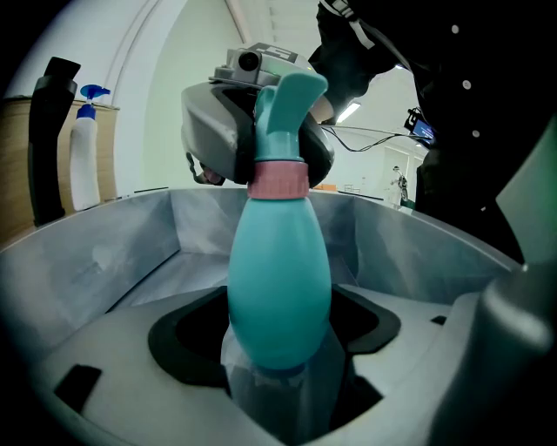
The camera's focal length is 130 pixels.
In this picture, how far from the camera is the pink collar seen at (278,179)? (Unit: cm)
5.5 centimetres
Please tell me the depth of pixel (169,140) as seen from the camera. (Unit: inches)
63.3 inches
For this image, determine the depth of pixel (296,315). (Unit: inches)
2.3 inches
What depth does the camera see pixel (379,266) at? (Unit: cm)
13.4 centimetres
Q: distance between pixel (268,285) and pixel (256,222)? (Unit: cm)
3.0 centimetres
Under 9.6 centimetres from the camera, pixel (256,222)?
yes
